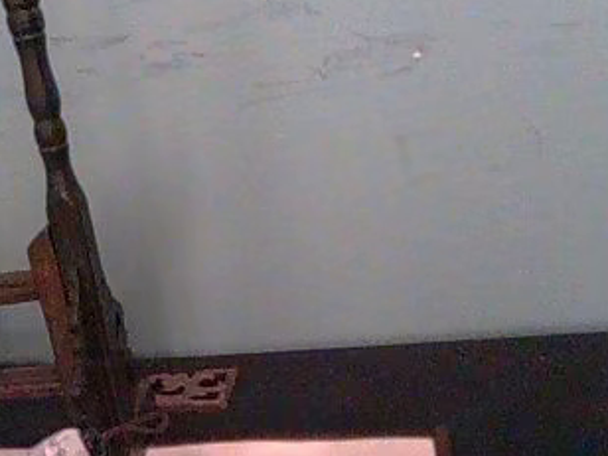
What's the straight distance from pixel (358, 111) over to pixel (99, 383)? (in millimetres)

184 millimetres

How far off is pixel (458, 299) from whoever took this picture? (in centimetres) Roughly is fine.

43 centimetres

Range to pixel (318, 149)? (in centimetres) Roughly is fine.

40 centimetres

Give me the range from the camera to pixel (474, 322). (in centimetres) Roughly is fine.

44 centimetres

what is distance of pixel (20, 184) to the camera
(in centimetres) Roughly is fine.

42 centimetres

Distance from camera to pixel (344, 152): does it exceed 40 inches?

no

